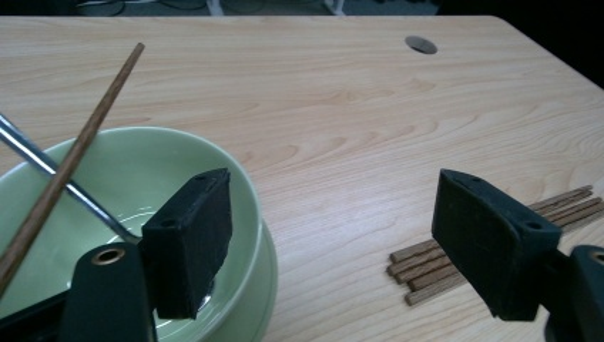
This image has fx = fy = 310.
Estimate, in the real 3D scene, the distance from pixel (188, 223) to pixel (315, 168). Use cm. Format: JSON
Answer: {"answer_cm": 20.0}
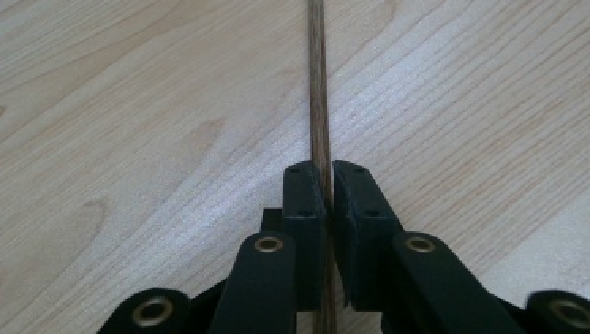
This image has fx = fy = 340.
Estimate, in the real 3D scene, the distance from the chopstick seen at (317, 76) to pixel (130, 97). Use cm. Format: JSON
Answer: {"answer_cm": 7.3}
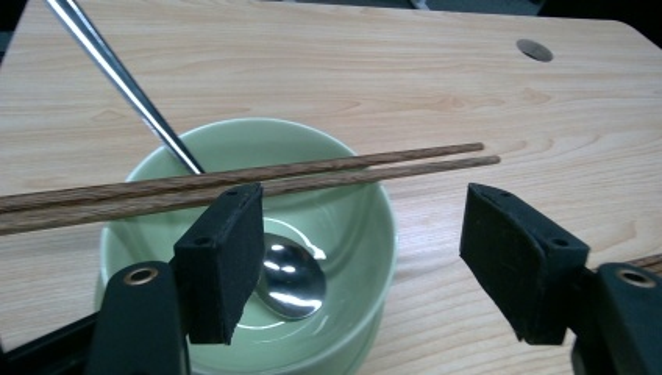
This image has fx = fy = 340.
Estimate, in the real 3D scene, the distance from the spoon seen at (292, 277) to the bowl seen at (359, 235). Use cm. Format: JSON
Answer: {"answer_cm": 4.1}
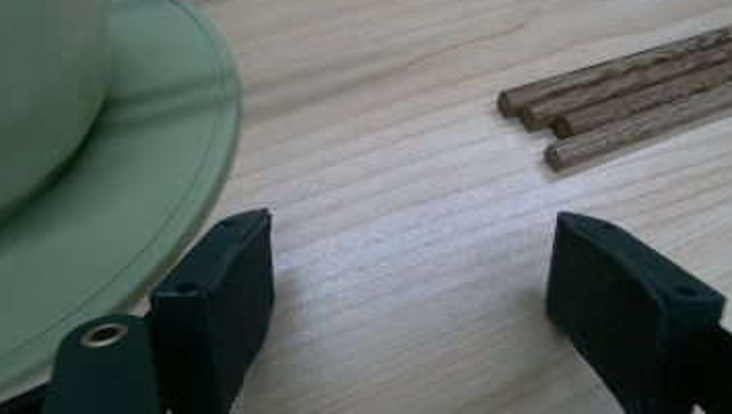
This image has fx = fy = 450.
Estimate, in the real 3D scene, the distance from pixel (108, 91) to pixel (300, 307). Use cm. Format: JSON
Answer: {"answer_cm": 8.9}
